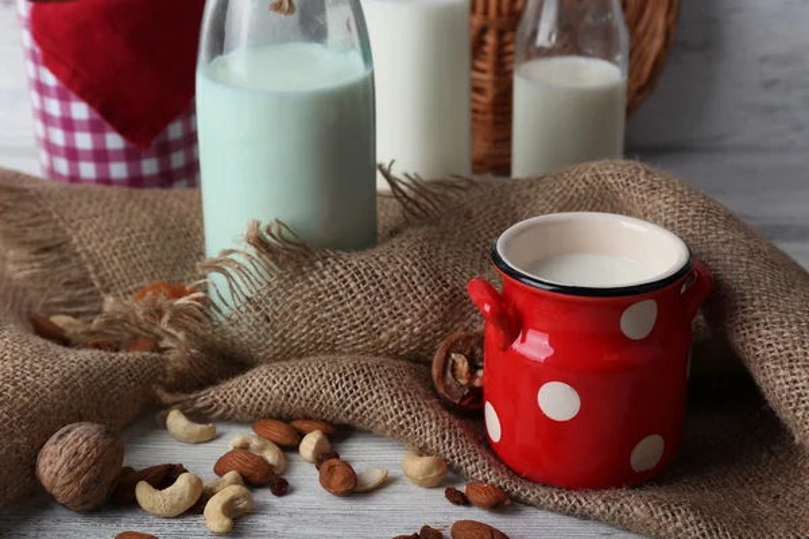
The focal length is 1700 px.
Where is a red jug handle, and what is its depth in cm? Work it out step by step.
Location: (494, 311)
Edge pixels: (473, 279), (513, 342)
Span in the image = sqrt((513 - 473)^2 + (342 - 279)^2) = 75 px
Physical span: about 3.0 cm
Distance = focal length * physical span / span in the image = 1700 * 3.0 / 75 = 68.0 cm
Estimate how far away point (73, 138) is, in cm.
98.5
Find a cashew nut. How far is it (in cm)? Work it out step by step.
Location: (170, 496)
Edge pixels: (138, 503), (201, 489)
Span in the image = sqrt((201 - 138)^2 + (503 - 489)^2) = 65 px
Physical span: about 2.6 cm
Distance = focal length * physical span / span in the image = 1700 * 2.6 / 65 = 68.0 cm
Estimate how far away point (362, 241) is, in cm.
80.9
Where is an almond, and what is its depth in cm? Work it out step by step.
Location: (244, 466)
Edge pixels: (216, 461), (274, 474)
Span in the image = sqrt((274 - 216)^2 + (474 - 461)^2) = 59 px
Physical span: about 2.5 cm
Distance = focal length * physical span / span in the image = 1700 * 2.5 / 59 = 72.0 cm
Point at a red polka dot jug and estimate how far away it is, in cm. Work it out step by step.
Location: (589, 348)
Edge pixels: (576, 488), (600, 213)
Span in the image = sqrt((600 - 576)^2 + (488 - 213)^2) = 276 px
Physical span: about 11.1 cm
Distance = focal length * physical span / span in the image = 1700 * 11.1 / 276 = 68.4 cm
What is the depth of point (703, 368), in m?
0.765
